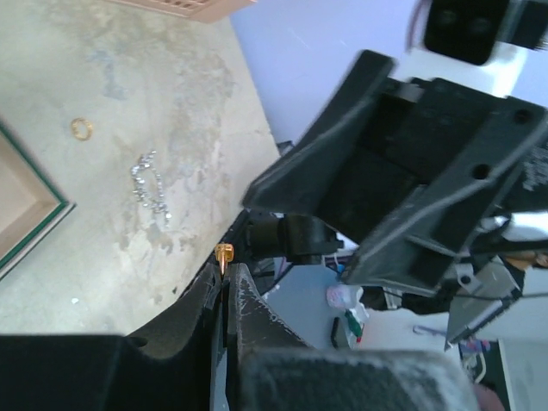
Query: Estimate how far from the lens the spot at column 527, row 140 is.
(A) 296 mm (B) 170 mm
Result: (B) 170 mm
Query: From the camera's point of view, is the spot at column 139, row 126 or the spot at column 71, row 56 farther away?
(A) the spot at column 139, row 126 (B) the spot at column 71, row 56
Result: (A) the spot at column 139, row 126
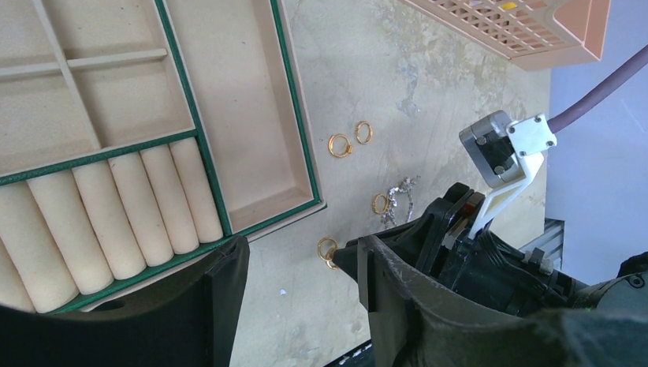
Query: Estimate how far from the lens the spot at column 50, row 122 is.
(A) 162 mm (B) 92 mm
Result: (A) 162 mm
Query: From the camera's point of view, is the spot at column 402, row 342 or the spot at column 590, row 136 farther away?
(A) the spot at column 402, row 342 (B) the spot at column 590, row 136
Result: (B) the spot at column 590, row 136
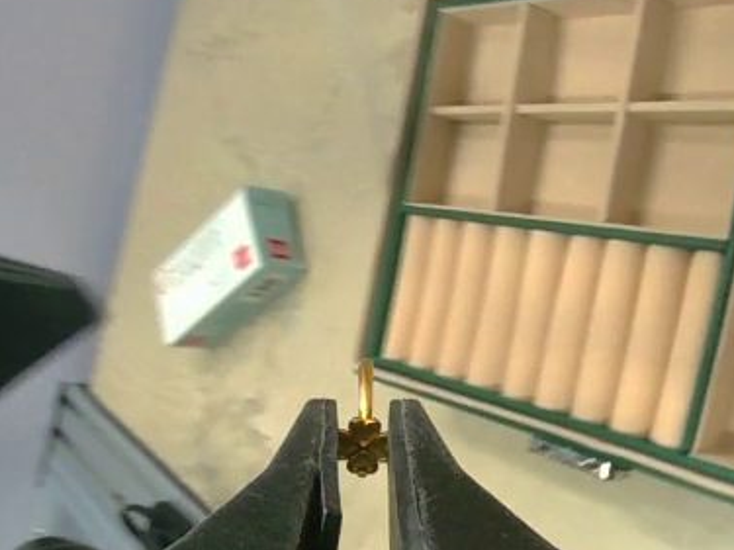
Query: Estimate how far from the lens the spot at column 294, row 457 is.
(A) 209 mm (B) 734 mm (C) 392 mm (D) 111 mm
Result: (D) 111 mm
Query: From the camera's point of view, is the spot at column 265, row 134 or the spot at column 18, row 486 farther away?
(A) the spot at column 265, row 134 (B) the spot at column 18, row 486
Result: (B) the spot at column 18, row 486
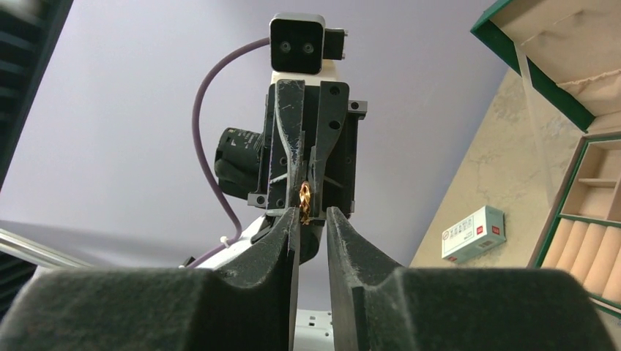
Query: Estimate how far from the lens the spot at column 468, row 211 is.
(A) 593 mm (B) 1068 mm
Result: (A) 593 mm
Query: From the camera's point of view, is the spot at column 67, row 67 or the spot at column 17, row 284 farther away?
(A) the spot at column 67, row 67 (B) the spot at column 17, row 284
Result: (B) the spot at column 17, row 284
